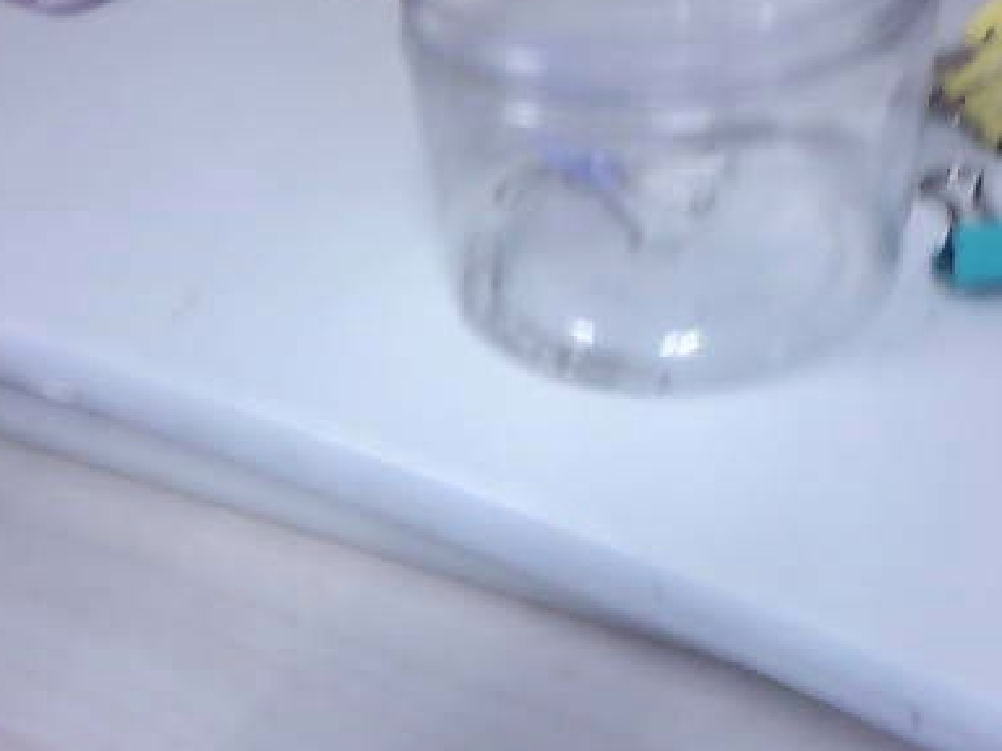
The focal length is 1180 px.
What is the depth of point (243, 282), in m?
0.267
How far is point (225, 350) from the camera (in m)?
0.250
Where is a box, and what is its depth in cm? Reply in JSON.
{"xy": [666, 147], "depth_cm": 20.0}
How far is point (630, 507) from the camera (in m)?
0.208
